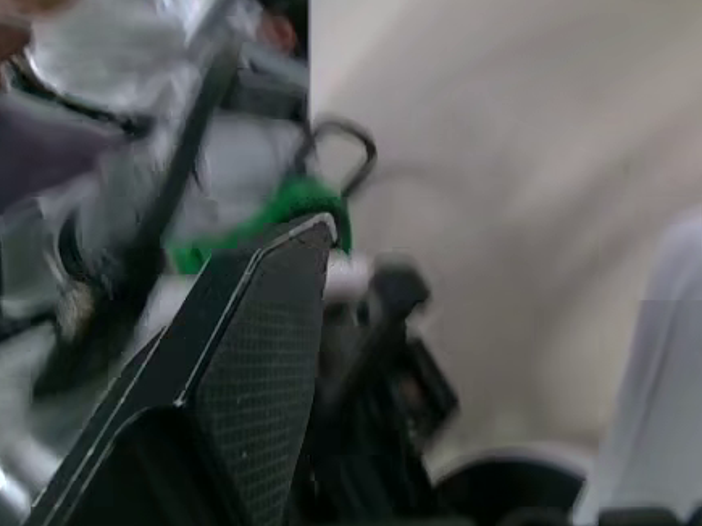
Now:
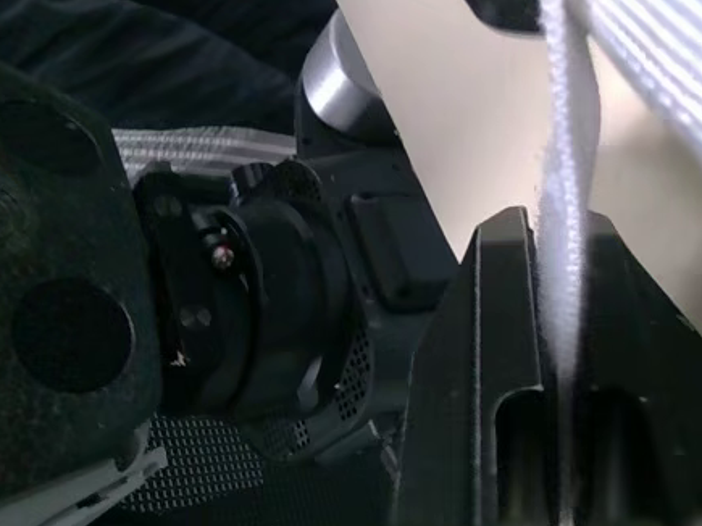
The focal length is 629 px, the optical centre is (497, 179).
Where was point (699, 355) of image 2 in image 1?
on the gripper
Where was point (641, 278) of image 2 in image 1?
on the gripper
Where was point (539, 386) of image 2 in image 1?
on the gripper
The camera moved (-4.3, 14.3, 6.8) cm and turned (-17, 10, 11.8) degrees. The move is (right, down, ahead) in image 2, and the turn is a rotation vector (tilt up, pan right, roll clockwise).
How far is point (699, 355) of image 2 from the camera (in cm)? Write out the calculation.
Match in image 1: it moves with the camera, so can't triangulate
Estimated depth ≈ 6.8 cm
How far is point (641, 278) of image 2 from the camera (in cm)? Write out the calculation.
Match in image 1: it moves with the camera, so can't triangulate
Estimated depth ≈ 7.9 cm
